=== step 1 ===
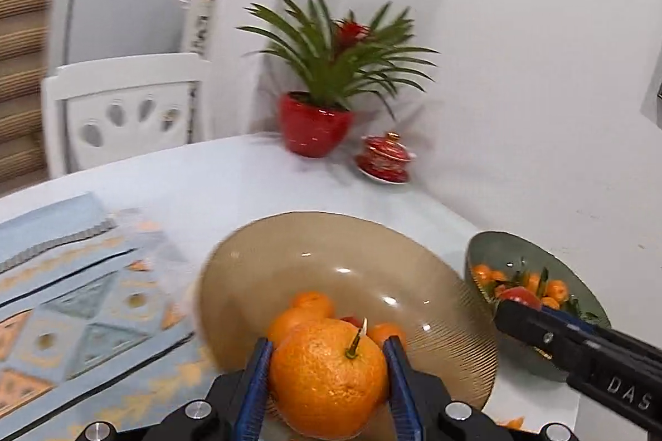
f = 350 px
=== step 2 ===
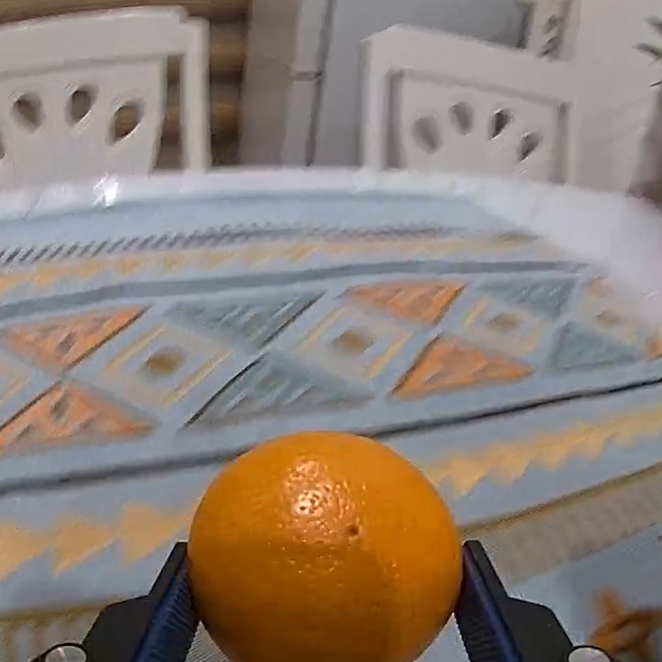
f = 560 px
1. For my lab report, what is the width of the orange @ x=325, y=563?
~5.5 cm
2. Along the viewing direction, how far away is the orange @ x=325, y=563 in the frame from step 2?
~9.7 cm
